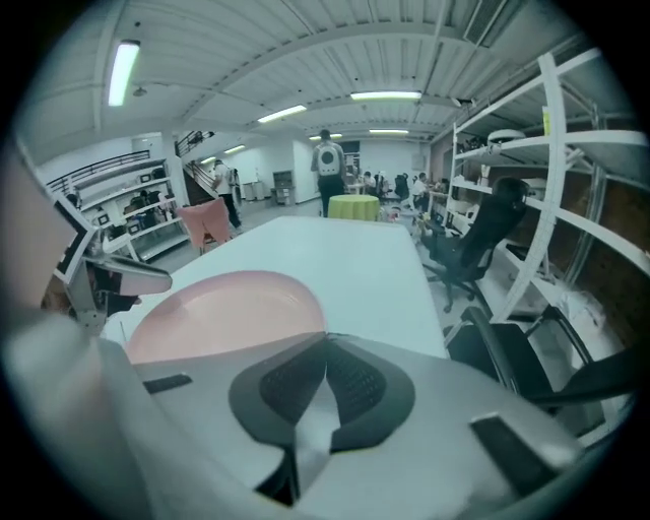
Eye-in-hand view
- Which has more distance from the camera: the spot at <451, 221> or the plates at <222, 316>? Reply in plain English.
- I'd go with the spot at <451, 221>.
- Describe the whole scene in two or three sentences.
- A wide fisheye view shows a large indoor workspace with a white table in front of the camera and a pink round object on it. Metal shelves stand on both sides, with black chairs on the right and several people in the background. Part of a gripper fills the bottom of the view.
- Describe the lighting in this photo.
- The room is lit by bright, long ceiling lights, and the photo has a cool, slightly greenish tint.
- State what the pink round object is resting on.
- The pink round object is on the white table.
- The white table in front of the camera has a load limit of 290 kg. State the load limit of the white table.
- The white table's load limit is 290 kg.
